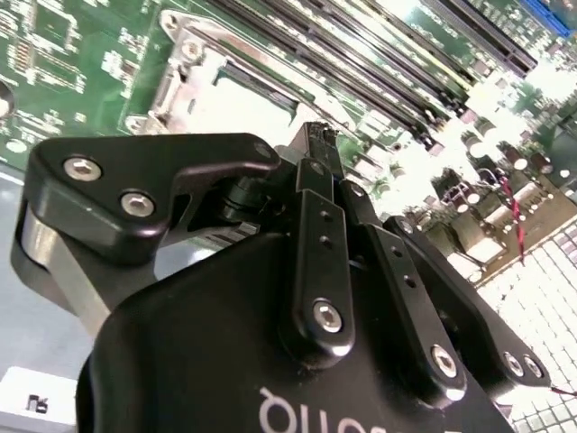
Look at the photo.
farther object (the point at (x=538, y=286) | the point at (x=273, y=318)): the point at (x=538, y=286)
d(the point at (x=132, y=294), the point at (x=450, y=152)): 18.3cm
spatial distance the point at (x=68, y=254) to the point at (x=273, y=318): 4.4cm
deeper of the point at (x=149, y=115) and the point at (x=401, y=299): the point at (x=149, y=115)
camera-nearest of the point at (x=68, y=254) and the point at (x=450, y=152): the point at (x=68, y=254)
